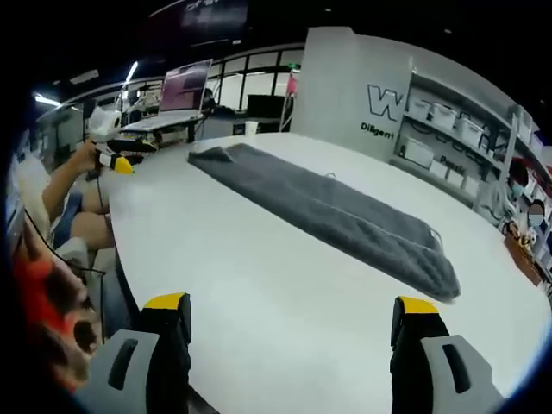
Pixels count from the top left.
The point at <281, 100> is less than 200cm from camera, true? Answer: no
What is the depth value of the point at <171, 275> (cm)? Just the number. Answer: 17.6
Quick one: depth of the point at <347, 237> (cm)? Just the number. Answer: 27.1
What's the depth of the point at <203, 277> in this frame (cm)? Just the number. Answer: 18.6
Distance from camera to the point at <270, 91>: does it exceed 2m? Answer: yes
